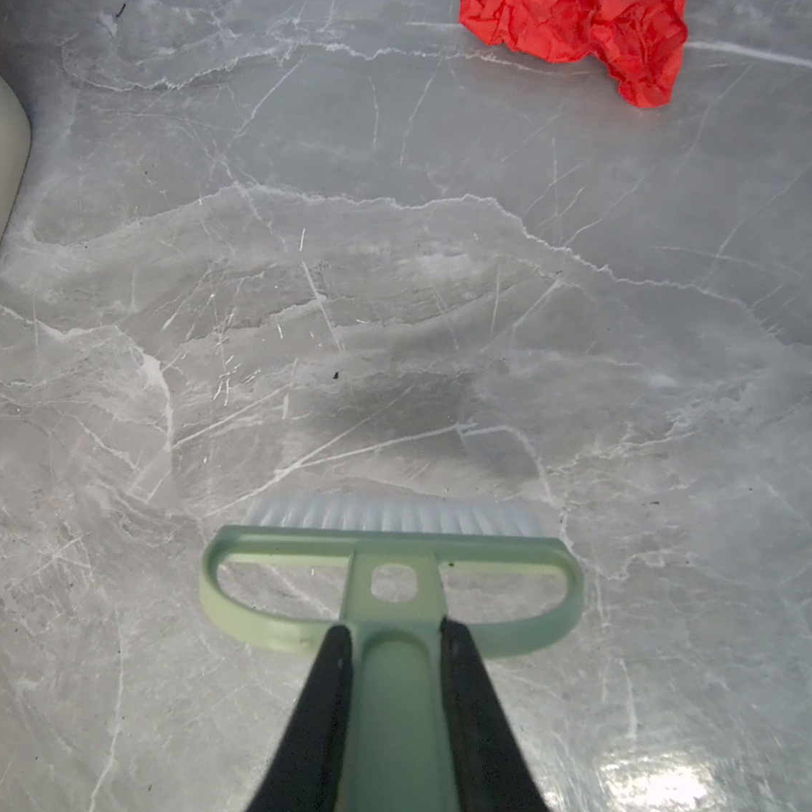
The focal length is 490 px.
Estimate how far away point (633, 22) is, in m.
0.216
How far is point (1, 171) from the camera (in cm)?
30.1
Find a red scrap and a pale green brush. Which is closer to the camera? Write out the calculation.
Red scrap: at (565, 7), depth ≈ 22.8 cm
Pale green brush: at (386, 775), depth ≈ 6.2 cm
Compare the depths: 6.2 < 22.8
Closer: pale green brush
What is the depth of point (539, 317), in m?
0.222
